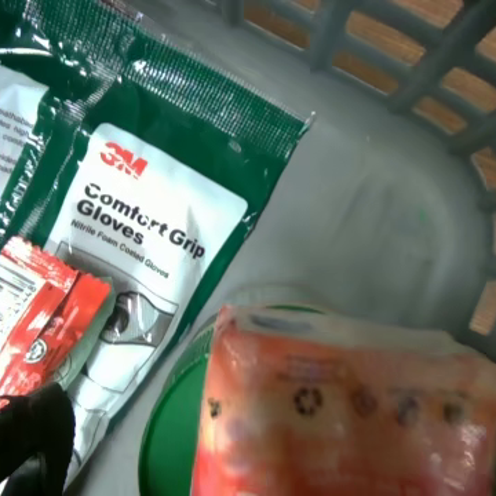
> fingertips past the red tube-like pack at 29,321 after moving the gripper 6cm forward? Yes or no?
yes
> To close up the space between the gripper and the red tube-like pack at 29,321, which way should the gripper move sideways?
left
